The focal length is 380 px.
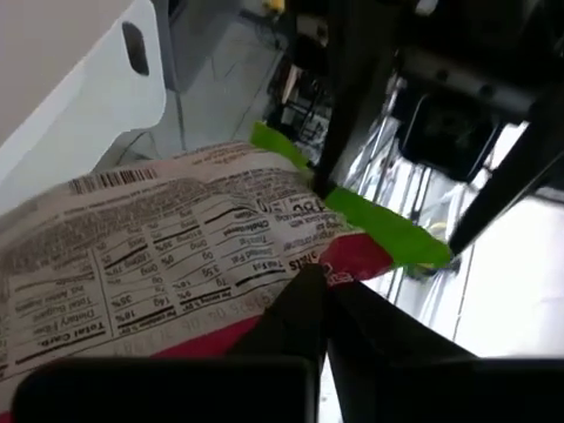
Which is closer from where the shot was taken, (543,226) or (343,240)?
(343,240)

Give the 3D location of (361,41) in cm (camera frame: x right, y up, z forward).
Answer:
(3.0, 6.5, 14.5)

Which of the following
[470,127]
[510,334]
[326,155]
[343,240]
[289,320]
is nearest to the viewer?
[289,320]

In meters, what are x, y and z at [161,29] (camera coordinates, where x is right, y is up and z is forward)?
(-0.098, 0.148, 0.310)

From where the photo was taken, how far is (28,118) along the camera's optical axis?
0.206 m

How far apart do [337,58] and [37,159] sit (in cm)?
29.2

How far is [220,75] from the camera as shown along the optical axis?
3550 millimetres

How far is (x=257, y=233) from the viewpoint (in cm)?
12.4

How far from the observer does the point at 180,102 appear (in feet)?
9.784

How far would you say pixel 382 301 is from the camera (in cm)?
7.9

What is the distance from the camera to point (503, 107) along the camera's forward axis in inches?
6.27

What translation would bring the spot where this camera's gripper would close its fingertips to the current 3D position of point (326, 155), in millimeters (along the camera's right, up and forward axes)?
(6, 40, 32)

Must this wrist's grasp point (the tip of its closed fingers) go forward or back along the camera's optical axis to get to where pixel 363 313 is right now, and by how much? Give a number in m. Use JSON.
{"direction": "back", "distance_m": 0.036}

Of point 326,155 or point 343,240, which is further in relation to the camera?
point 326,155

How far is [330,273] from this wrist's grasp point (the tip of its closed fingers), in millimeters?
11

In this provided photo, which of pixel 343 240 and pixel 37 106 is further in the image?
pixel 37 106

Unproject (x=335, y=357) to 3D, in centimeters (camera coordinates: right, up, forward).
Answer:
(1.2, -3.4, 8.8)

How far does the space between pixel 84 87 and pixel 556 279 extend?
2.842m

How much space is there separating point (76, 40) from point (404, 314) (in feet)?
0.829

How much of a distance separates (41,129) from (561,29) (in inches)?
14.73

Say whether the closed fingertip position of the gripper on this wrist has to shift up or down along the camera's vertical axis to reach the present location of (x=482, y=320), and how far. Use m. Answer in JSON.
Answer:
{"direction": "down", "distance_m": 0.725}

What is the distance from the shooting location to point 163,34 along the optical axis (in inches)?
12.46

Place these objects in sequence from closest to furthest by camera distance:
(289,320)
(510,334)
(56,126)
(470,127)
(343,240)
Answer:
1. (289,320)
2. (343,240)
3. (470,127)
4. (56,126)
5. (510,334)

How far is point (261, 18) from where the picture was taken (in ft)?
9.229

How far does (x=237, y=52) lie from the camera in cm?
366.0

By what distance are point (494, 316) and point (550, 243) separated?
0.609 m

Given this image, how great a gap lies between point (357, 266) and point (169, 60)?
0.983 feet
